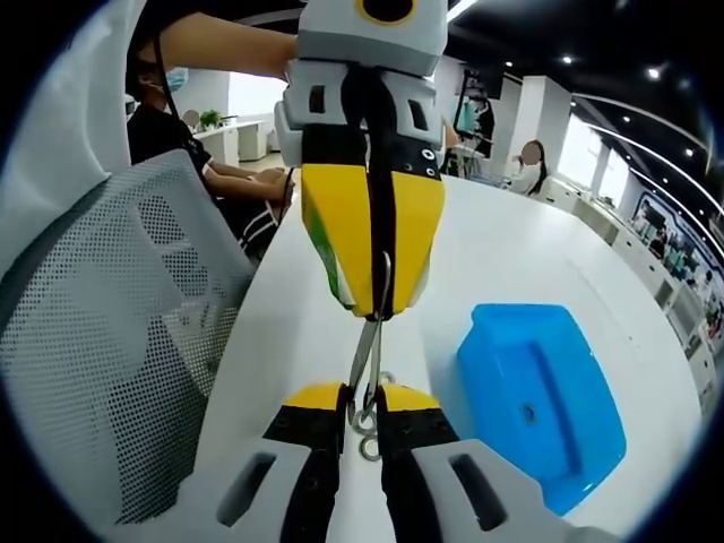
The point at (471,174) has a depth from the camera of 222 centimeters.
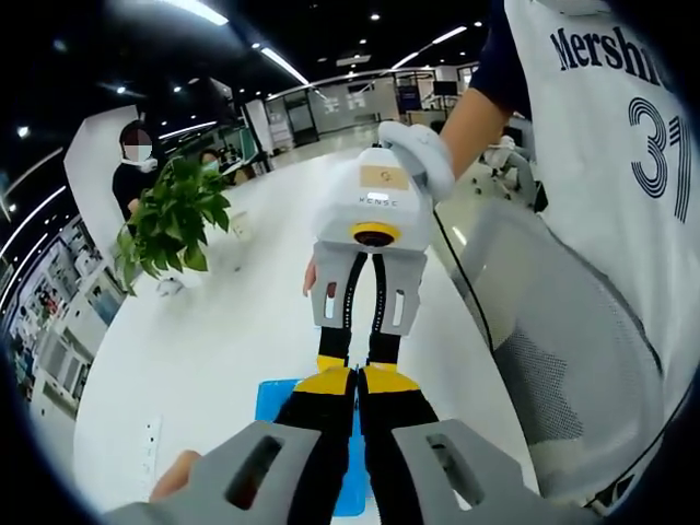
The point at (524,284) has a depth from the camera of 27 centimeters.
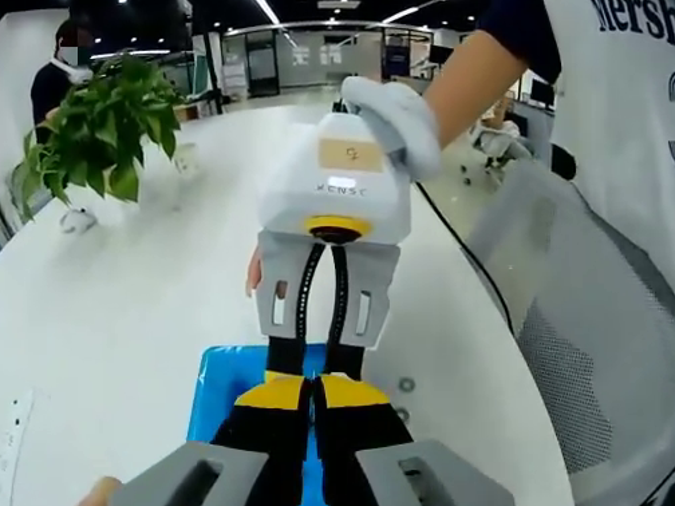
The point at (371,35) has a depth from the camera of 457 centimeters.
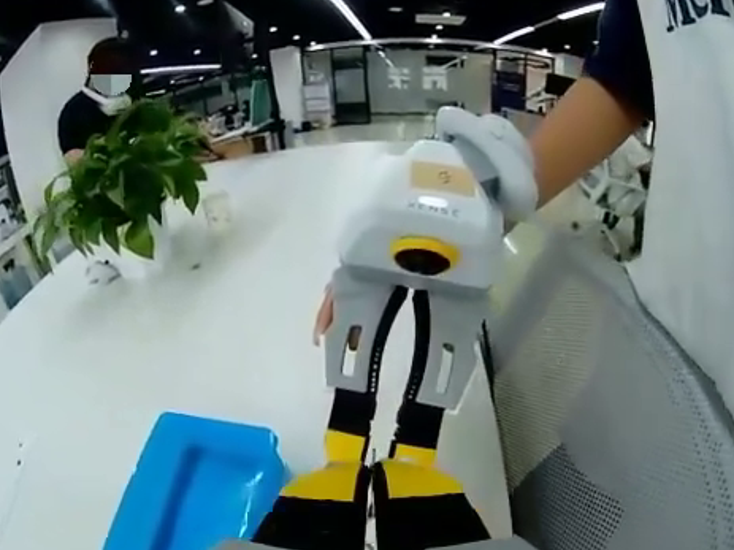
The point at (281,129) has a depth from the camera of 167 centimeters.
